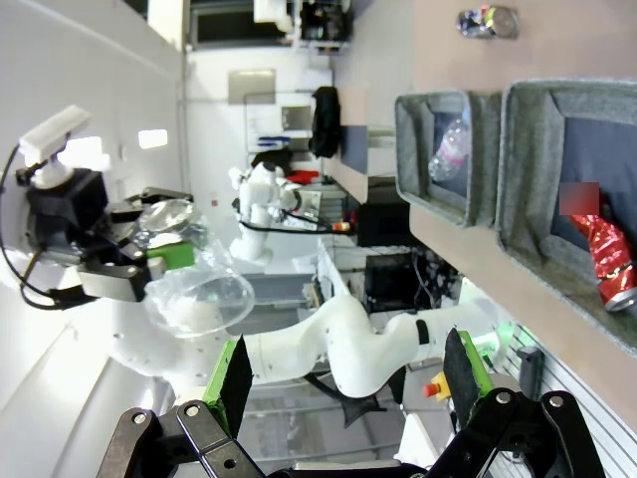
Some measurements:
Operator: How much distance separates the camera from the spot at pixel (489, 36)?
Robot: 45.0cm
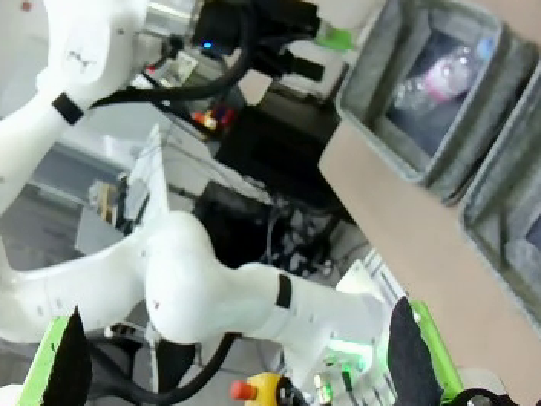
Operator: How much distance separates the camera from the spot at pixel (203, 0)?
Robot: 56.4cm
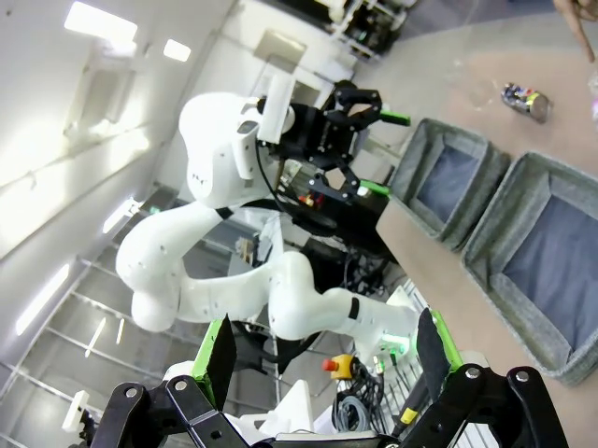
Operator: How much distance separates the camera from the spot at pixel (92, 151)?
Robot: 263.5cm
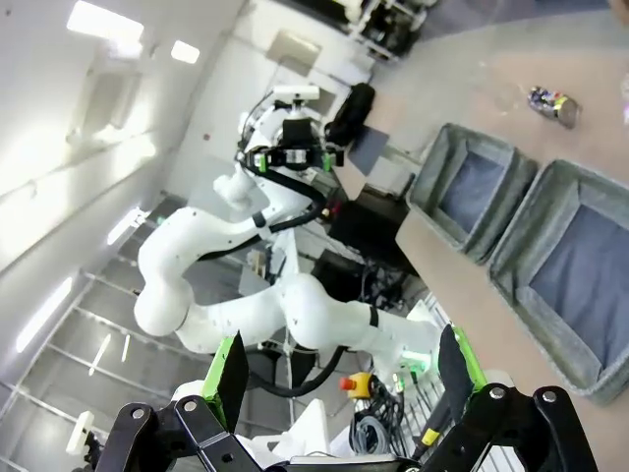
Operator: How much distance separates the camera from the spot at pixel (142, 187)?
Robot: 440.7cm
